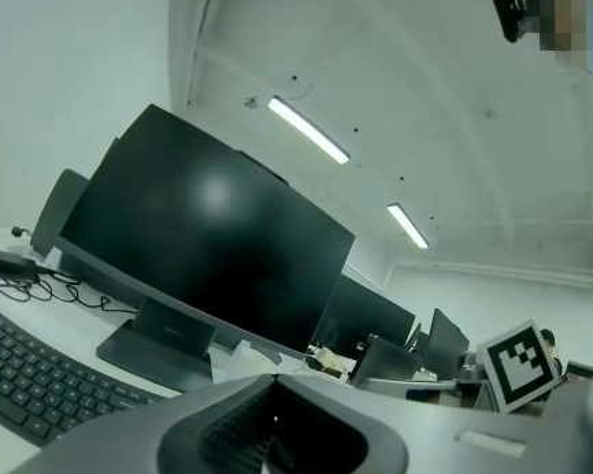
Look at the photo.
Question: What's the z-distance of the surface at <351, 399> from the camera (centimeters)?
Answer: 6.8

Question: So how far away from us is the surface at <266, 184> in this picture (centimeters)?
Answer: 40.7

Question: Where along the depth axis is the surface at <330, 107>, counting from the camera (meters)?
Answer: 2.651

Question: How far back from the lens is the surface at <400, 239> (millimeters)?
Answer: 4320

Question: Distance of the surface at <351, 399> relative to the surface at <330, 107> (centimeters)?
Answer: 319.3

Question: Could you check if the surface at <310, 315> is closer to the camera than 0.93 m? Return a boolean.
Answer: True

